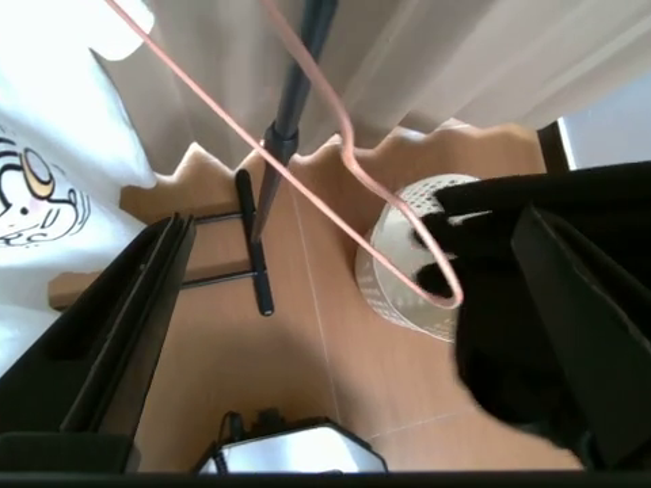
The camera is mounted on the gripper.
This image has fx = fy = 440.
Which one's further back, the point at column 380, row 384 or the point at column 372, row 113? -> The point at column 380, row 384
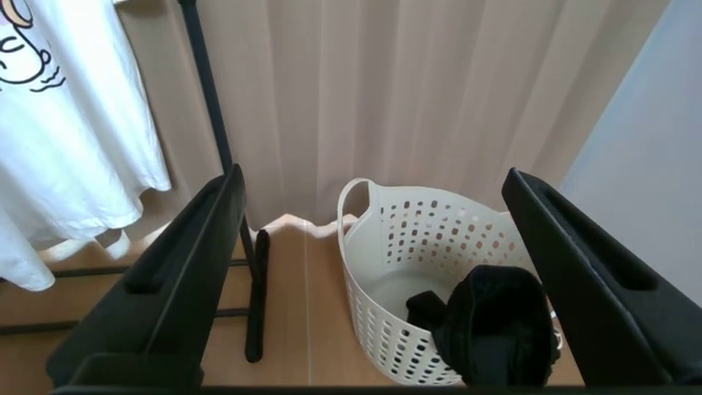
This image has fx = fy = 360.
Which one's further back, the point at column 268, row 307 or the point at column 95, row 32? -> The point at column 268, row 307
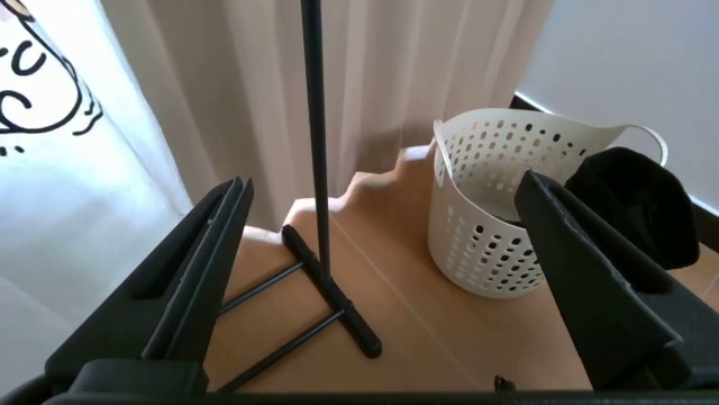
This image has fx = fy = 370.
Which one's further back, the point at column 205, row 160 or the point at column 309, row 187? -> The point at column 309, row 187
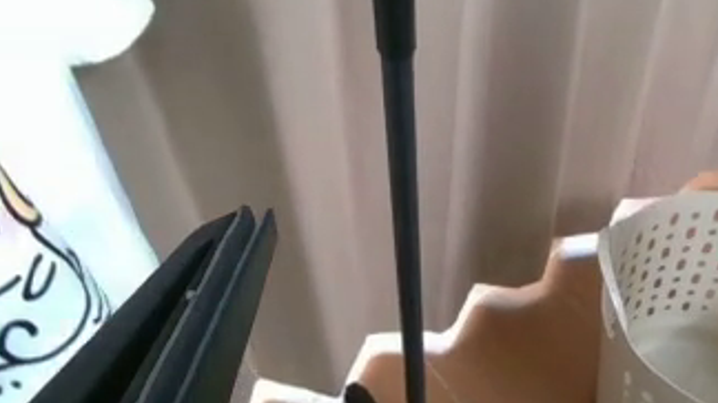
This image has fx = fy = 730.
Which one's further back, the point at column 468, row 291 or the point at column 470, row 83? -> The point at column 468, row 291
